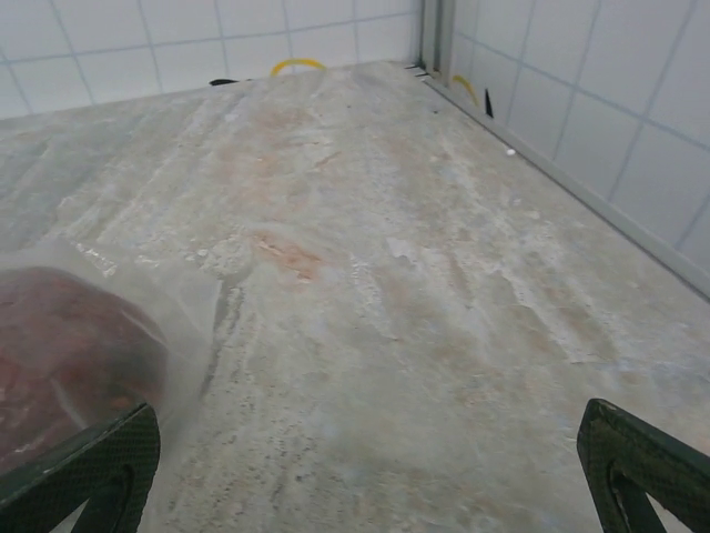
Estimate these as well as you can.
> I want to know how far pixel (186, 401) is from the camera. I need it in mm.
Pixel (186, 401) is at a depth of 175 millimeters.
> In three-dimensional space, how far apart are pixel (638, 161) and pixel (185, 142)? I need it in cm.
The 3D distance between pixel (638, 161) and pixel (185, 142) comes to 34.7 centimeters.
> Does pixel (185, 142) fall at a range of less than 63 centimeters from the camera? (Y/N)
Y
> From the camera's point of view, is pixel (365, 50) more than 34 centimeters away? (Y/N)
Y
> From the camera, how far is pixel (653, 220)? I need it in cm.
From the viewpoint of this photo, pixel (653, 220) is 30.9 centimeters away.
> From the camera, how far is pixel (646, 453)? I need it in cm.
The depth of pixel (646, 453) is 7.2 centimeters.
